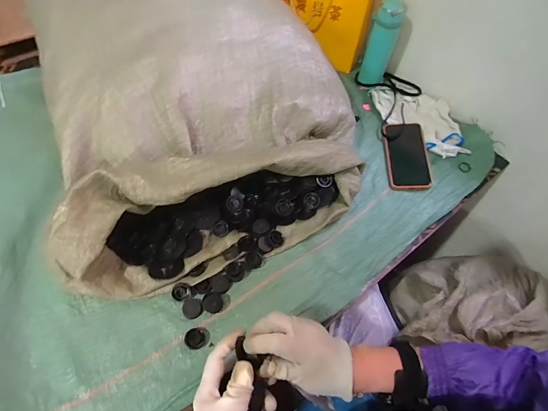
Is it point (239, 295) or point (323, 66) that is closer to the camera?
point (239, 295)

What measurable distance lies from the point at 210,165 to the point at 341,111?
0.260m

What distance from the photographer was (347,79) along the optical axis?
2.503 ft

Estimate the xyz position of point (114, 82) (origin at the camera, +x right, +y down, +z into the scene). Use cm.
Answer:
(-24.2, -18.8, 48.5)

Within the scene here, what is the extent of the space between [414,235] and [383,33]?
16.69 inches

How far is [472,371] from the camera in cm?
33.8

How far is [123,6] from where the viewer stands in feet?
1.639

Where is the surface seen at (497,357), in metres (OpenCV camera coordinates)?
(0.247, 0.168, 0.353)

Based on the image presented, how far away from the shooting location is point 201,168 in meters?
0.476

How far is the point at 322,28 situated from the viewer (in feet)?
2.409

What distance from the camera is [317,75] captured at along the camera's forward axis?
57.5 cm

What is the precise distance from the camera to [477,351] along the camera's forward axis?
0.356 meters

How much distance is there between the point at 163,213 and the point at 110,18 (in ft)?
1.030

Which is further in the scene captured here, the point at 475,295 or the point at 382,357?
the point at 475,295

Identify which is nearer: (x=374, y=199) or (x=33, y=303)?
(x=33, y=303)

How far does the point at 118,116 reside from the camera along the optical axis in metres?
0.487

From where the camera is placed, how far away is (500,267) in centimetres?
61.9

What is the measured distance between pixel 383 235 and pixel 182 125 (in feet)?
1.228

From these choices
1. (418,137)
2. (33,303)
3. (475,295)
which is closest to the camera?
(33,303)

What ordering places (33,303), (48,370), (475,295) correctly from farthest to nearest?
(475,295)
(33,303)
(48,370)

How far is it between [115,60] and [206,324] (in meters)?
0.421

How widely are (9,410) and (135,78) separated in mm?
462

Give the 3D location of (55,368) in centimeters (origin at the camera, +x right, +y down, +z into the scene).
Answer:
(-28.8, 21.5, 41.9)
